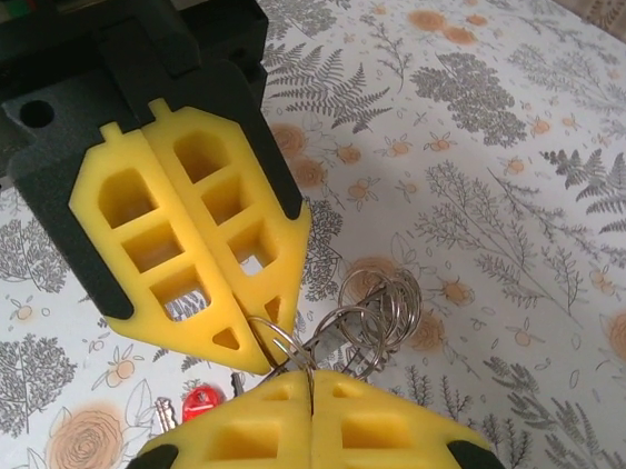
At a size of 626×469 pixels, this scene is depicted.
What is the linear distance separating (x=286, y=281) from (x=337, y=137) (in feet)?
0.916

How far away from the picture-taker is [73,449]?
0.234 m

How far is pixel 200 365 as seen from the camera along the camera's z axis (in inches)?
10.27

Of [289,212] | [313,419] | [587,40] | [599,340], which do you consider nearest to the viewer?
[313,419]

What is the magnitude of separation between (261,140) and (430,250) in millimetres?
231

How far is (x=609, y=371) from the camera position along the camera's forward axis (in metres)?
0.266

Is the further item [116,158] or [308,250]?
[308,250]

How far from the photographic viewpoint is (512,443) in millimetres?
243

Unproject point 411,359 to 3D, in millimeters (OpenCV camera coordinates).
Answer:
(60, 76, 267)

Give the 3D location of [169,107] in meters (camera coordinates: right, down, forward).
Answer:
(-0.031, -0.028, 0.093)

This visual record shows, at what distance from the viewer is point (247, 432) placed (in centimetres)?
7.1

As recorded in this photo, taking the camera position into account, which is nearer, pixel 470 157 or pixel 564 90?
pixel 470 157

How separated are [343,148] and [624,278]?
0.224m

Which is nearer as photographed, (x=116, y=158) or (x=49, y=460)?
(x=116, y=158)

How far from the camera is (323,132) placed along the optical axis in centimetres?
37.0

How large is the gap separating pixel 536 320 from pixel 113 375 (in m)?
0.266

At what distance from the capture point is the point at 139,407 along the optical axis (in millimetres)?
247

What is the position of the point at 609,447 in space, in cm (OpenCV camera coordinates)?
(16.5, 11.8, 24.4)

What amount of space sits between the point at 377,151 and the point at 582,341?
19.9 cm

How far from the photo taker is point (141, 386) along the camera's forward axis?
25.3cm

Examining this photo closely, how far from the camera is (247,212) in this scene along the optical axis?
0.101 m

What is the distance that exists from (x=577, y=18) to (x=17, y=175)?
22.72 inches

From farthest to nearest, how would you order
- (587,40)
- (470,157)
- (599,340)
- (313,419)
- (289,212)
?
(587,40), (470,157), (599,340), (289,212), (313,419)
